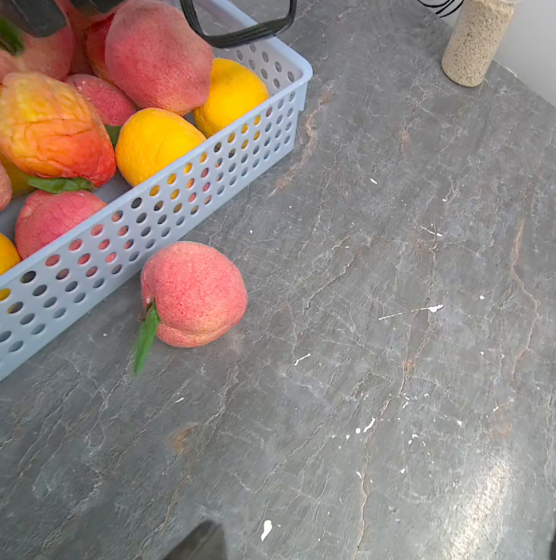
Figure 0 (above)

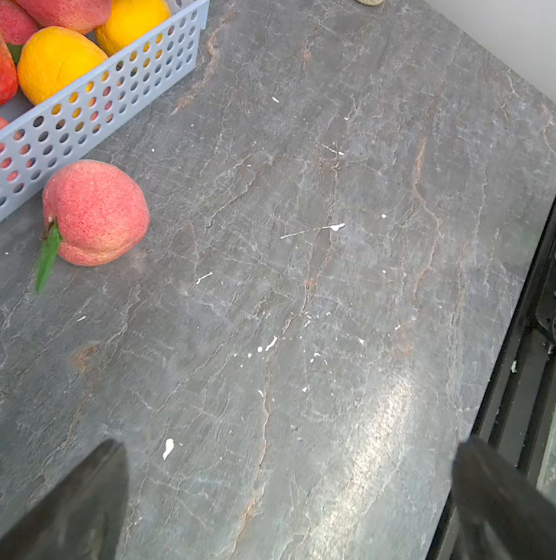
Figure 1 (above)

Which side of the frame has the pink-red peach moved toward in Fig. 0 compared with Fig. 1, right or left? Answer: Right.
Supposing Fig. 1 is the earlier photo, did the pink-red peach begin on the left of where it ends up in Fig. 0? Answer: Yes.
